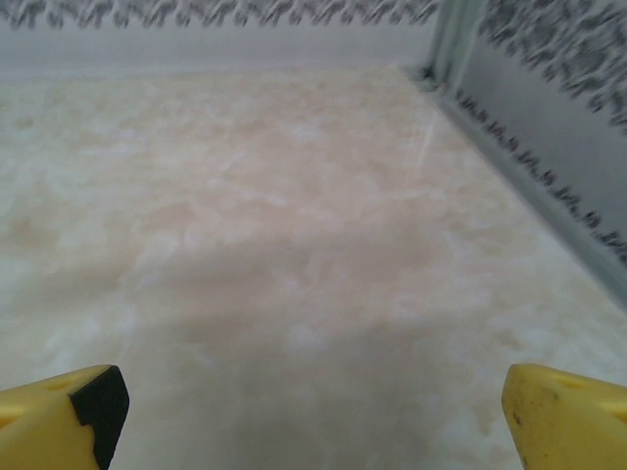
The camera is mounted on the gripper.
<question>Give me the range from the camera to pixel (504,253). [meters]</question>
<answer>0.248 m.</answer>
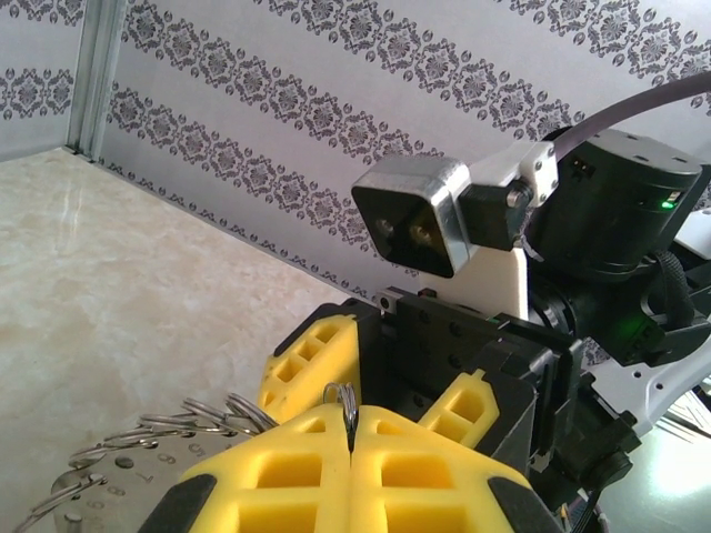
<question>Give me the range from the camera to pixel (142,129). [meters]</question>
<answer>0.721 m.</answer>
